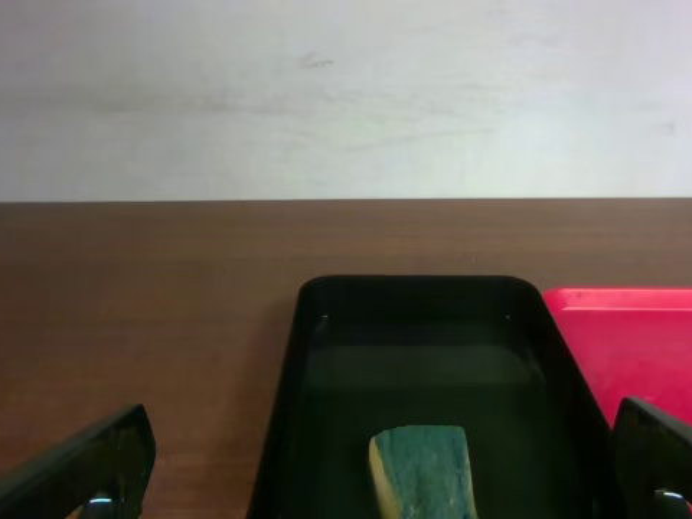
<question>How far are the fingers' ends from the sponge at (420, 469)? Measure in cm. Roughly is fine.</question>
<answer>17</answer>
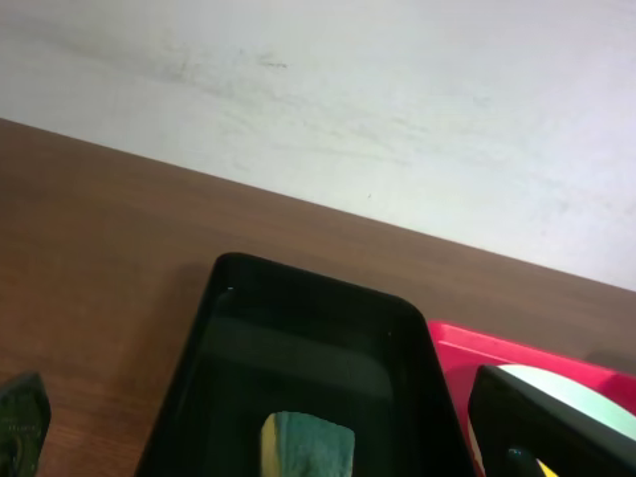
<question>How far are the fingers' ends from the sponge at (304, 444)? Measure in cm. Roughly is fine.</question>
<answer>18</answer>
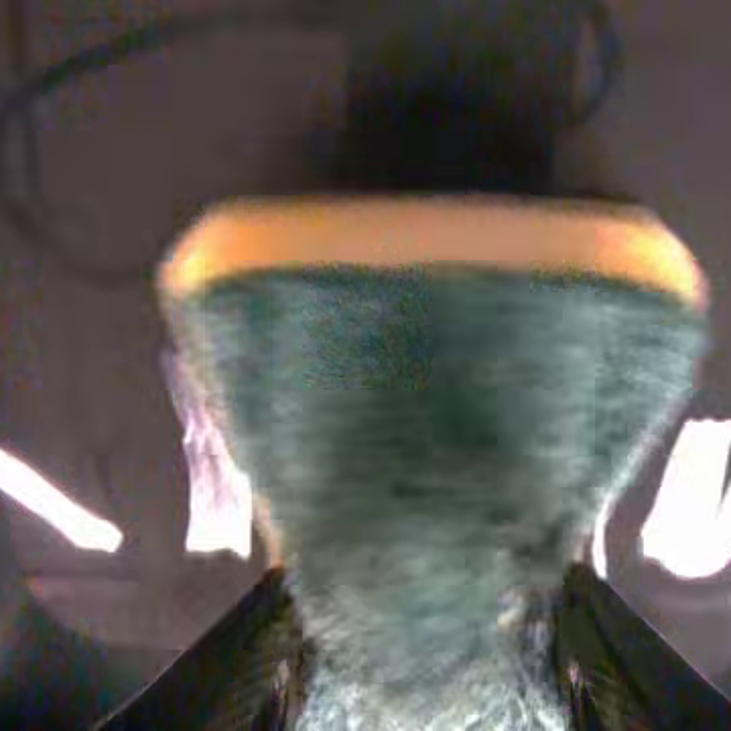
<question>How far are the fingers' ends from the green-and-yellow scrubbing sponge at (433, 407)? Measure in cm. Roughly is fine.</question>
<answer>4</answer>
